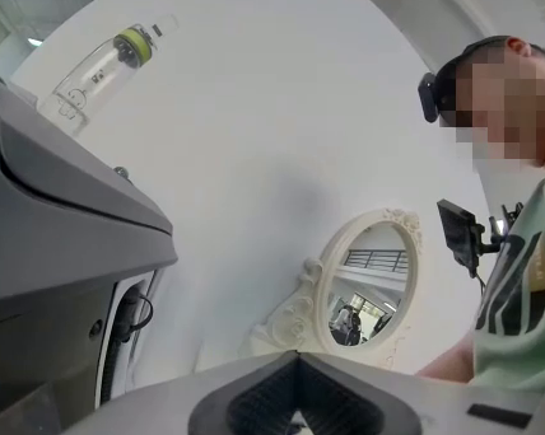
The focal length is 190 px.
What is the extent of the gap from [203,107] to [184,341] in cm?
79.8

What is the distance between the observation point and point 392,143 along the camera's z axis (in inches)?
32.08

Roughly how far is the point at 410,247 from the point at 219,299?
84.5 centimetres

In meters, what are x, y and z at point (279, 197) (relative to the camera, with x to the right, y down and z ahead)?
(0.023, -0.068, 0.660)

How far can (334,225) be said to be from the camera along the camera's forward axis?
68.5 cm

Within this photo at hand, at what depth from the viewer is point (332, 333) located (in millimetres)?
624

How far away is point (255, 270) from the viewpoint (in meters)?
0.61

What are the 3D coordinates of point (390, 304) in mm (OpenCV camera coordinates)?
(533, 381, 706)

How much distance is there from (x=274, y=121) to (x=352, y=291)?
0.72 metres

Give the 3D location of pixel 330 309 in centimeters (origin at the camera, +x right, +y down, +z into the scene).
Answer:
(21.5, 34.4, 63.9)

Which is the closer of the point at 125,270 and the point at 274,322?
the point at 125,270

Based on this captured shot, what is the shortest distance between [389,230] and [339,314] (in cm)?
43.1

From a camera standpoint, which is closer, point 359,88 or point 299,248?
point 299,248

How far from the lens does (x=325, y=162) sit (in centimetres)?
71.6

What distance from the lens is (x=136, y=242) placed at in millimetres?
165

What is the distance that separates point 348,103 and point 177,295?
101.8 cm

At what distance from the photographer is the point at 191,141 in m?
0.63

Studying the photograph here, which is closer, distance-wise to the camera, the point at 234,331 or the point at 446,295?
the point at 234,331

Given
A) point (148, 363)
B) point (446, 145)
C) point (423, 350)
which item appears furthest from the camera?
point (446, 145)

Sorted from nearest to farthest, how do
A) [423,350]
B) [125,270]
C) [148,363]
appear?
[125,270] → [148,363] → [423,350]

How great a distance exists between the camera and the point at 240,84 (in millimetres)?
703

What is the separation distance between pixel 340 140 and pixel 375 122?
25.0 cm

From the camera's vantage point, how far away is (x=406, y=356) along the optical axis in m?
0.64
